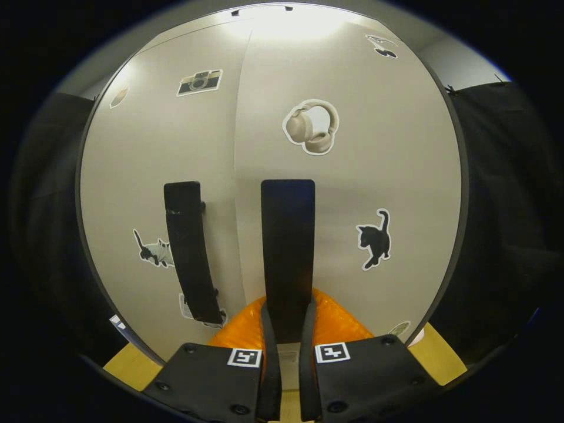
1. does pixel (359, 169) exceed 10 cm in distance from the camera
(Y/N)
Y
